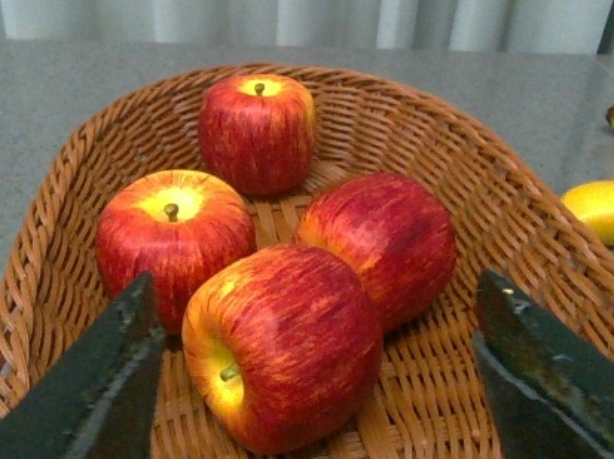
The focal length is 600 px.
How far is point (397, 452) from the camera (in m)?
0.223
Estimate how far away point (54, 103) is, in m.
0.504
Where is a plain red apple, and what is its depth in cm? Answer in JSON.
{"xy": [283, 337], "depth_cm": 19.2}
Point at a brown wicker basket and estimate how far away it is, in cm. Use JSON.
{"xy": [421, 443], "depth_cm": 22.6}
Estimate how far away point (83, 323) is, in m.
0.251
